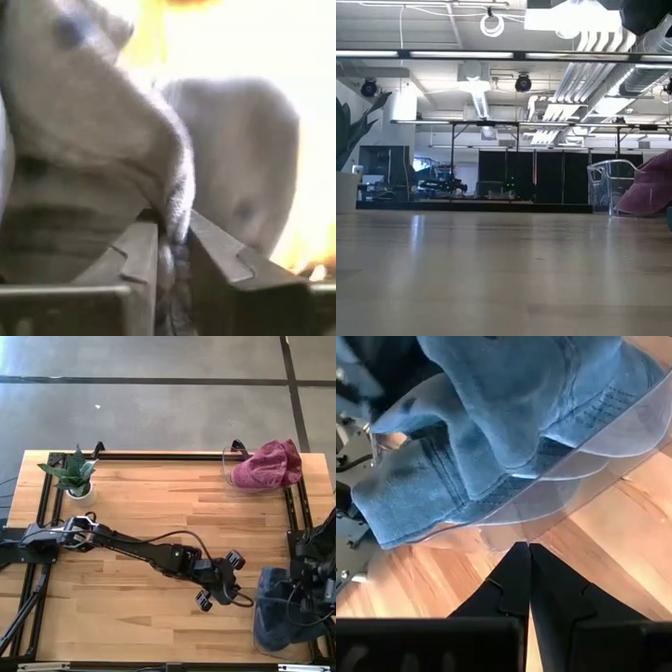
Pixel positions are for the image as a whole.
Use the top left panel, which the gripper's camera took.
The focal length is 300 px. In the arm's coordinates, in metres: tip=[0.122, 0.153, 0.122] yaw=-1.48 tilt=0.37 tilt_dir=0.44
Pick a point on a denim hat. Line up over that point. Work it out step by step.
Denim hat: pixel (72, 160)
Spot straight below the gripper: (177, 190)
Error right in the picture ≈ -0.040 m
Error up in the picture ≈ 0.022 m
Picture right, in the arm's axes = (cos(yaw), sin(yaw)) = (cos(-1.48), sin(-1.48)) = (0.091, -0.996)
Picture up, in the arm's axes = (-sin(yaw), cos(yaw)) = (0.996, 0.091)
Move = error right · picture right + error up · picture up = -0.040 · (0.091, -0.996) + 0.022 · (0.996, 0.091) = (0.018, 0.042) m
Target = tip + move = (0.122, 0.153) + (0.018, 0.042) = (0.140, 0.195) m
Length of the move = √(0.018² + 0.042²) = 0.046 m
Lined up before moving (within 0.02 m)? 0.046 ≥ 0.02, so no
